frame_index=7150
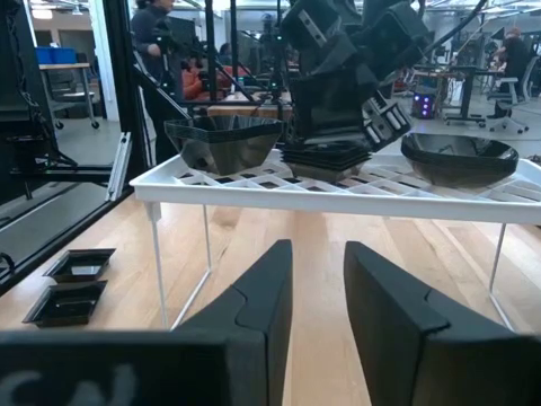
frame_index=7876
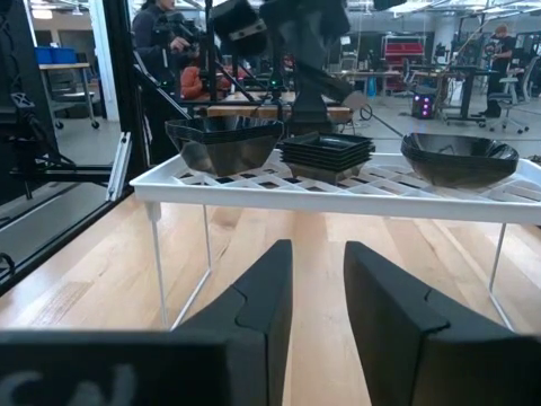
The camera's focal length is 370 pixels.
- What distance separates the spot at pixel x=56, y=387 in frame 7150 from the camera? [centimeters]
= 3.6
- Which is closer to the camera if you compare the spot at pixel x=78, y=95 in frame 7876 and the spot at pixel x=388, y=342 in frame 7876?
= spot at pixel x=388, y=342 in frame 7876
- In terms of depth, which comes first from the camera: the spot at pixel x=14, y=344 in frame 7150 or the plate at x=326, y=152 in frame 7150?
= spot at pixel x=14, y=344 in frame 7150
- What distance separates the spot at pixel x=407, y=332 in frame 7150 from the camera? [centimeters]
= 6.3
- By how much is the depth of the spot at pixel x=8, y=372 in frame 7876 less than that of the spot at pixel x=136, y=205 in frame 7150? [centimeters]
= 62.4
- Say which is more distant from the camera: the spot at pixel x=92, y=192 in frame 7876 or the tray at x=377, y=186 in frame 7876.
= spot at pixel x=92, y=192 in frame 7876
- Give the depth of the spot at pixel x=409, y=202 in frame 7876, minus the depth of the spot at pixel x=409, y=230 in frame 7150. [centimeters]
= -29.1
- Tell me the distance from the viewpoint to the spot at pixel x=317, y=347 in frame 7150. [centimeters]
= 32.9
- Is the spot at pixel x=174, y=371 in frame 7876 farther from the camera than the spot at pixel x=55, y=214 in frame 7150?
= nope
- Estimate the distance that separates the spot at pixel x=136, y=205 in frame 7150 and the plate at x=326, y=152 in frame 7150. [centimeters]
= 44.6
